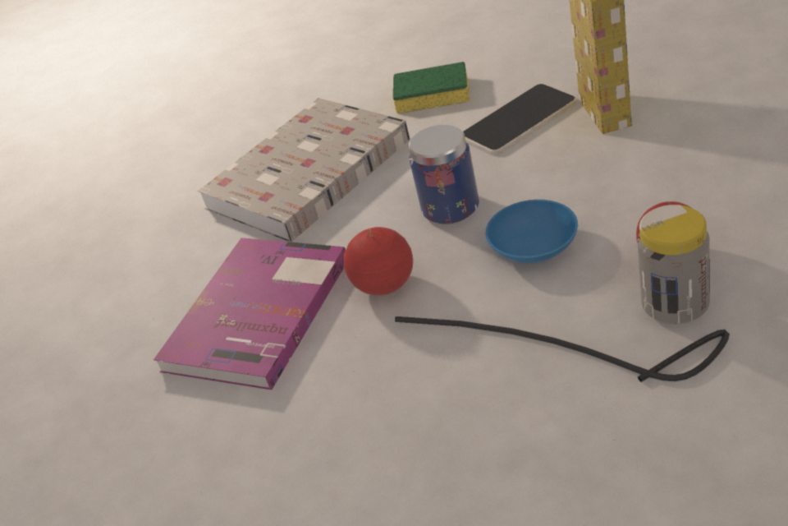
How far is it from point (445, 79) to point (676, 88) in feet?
1.056

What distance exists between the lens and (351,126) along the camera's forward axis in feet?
4.487

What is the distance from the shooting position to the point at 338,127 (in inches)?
54.00

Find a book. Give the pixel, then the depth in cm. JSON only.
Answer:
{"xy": [304, 168], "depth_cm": 131.0}

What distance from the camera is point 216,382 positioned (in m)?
1.075

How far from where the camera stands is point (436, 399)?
3.251 ft

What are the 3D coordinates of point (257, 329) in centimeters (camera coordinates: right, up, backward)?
(-15.2, -7.5, -109.6)

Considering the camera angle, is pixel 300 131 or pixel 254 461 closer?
pixel 254 461

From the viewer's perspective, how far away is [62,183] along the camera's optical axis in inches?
58.02

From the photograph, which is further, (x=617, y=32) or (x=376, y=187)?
(x=376, y=187)

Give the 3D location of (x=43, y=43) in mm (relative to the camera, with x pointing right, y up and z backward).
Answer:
(-675, 422, -1897)

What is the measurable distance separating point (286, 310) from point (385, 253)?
0.435 ft

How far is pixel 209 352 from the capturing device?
1.083m

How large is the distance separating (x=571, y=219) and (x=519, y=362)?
0.208 m

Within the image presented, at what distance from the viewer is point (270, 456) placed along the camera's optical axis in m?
0.978

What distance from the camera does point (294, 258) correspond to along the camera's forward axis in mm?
1182

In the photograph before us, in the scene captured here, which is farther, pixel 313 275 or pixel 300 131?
pixel 300 131

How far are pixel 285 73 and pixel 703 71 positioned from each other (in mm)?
652
